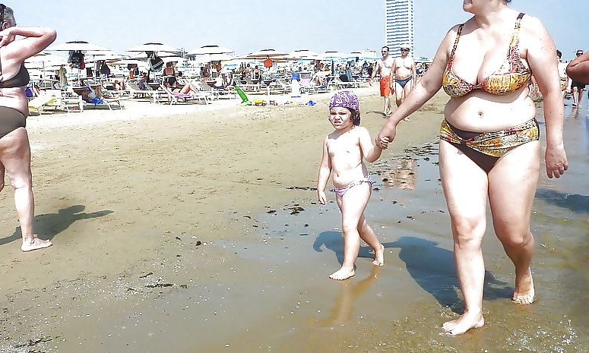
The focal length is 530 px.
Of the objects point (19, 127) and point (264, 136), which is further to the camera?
point (264, 136)

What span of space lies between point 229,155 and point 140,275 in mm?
5024

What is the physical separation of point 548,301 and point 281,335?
5.85ft

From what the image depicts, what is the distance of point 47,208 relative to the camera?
5.83 m

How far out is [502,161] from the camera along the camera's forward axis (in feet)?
9.79

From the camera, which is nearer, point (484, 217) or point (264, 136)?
point (484, 217)

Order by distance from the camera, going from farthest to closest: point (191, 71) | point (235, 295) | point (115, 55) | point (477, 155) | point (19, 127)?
point (191, 71), point (115, 55), point (19, 127), point (235, 295), point (477, 155)

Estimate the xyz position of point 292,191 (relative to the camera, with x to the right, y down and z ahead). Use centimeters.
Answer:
(-3, 19, 657)

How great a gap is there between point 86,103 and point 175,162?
40.7 feet

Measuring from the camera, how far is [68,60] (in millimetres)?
27694

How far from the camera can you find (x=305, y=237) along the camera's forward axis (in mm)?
4913

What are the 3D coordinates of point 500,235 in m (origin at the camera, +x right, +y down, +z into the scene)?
(1.21, 0.35, 3.18)

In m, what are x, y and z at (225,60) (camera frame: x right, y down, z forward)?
(-4.51, -7.56, 34.45)

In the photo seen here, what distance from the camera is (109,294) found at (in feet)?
11.9

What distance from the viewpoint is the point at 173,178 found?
716 centimetres

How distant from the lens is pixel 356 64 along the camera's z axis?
54913mm

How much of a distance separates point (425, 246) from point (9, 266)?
343 cm

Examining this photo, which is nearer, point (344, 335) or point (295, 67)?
point (344, 335)

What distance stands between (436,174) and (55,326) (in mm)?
5737

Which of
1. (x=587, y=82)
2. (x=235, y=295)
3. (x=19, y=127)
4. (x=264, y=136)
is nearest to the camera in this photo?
(x=235, y=295)

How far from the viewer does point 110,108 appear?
696 inches

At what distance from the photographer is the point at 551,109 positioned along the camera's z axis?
2.98 metres

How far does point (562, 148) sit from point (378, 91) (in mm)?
25856
